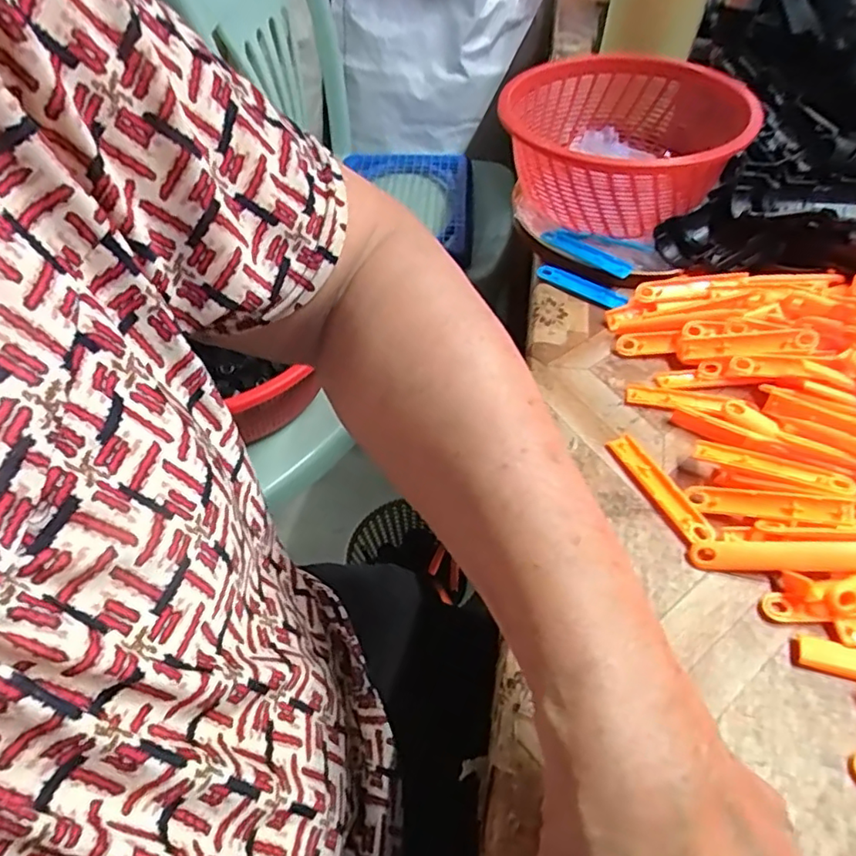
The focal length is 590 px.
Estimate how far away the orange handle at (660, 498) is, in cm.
32.3
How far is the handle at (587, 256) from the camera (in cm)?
42.9
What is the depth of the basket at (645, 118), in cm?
46.2
